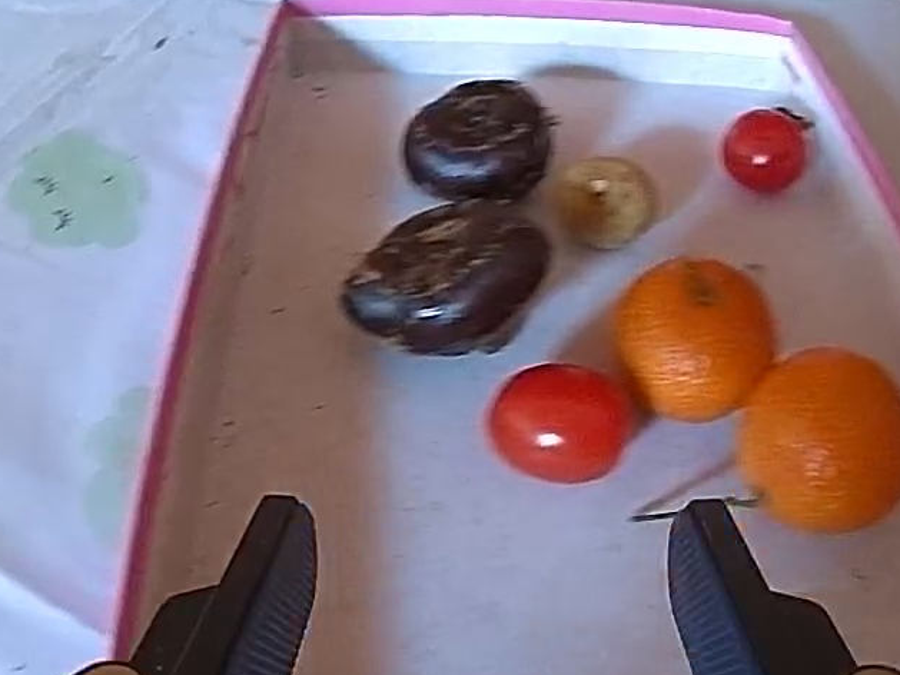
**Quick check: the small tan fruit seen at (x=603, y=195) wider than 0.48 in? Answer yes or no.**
yes

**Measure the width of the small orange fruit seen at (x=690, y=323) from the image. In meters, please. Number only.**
0.04

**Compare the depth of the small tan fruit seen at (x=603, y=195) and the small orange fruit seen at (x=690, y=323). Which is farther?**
small tan fruit

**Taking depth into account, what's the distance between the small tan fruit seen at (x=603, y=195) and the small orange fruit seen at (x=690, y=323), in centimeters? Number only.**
6

